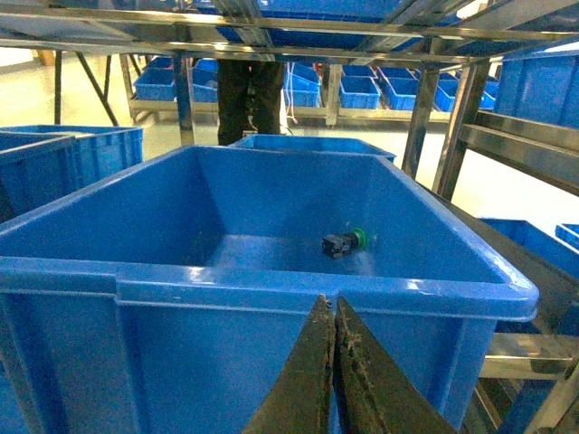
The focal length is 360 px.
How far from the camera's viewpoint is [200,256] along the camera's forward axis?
2.019 feet

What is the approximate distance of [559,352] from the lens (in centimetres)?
43.9

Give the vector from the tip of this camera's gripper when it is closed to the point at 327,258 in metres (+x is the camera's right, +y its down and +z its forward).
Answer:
(0.045, 0.037, 0.519)

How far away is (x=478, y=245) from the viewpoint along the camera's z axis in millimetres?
265

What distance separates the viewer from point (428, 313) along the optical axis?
0.199 metres

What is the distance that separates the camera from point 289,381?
0.068 metres

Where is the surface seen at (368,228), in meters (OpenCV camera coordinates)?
(0.127, 0.009, 0.638)

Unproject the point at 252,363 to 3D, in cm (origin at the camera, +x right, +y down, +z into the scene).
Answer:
(-2.7, 8.8, 22.6)

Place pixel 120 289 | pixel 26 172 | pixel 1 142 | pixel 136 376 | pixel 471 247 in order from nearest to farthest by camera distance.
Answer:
1. pixel 120 289
2. pixel 136 376
3. pixel 471 247
4. pixel 26 172
5. pixel 1 142

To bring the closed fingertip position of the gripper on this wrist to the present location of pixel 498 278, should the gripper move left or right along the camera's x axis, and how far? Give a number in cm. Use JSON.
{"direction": "right", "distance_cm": 11.7}

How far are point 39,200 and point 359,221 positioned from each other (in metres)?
0.548

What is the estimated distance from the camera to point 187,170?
2.015 feet

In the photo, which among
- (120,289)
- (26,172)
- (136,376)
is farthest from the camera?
(26,172)

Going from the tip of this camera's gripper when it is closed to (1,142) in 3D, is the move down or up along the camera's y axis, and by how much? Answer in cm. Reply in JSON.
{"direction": "up", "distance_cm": 17.1}

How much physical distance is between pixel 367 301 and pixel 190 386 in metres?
0.131

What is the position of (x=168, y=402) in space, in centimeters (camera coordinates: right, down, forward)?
(-8.5, 12.1, 24.1)

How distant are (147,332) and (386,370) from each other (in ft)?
0.607

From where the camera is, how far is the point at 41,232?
0.278 m

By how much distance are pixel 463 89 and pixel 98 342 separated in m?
0.996

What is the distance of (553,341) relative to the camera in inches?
17.76

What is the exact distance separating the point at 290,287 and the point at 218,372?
85 millimetres

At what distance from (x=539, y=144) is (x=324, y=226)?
45.1 centimetres

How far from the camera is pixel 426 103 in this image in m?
0.985

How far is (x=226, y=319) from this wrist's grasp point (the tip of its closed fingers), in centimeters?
12.5

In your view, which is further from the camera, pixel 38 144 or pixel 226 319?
pixel 38 144

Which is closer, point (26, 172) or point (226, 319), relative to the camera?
point (226, 319)
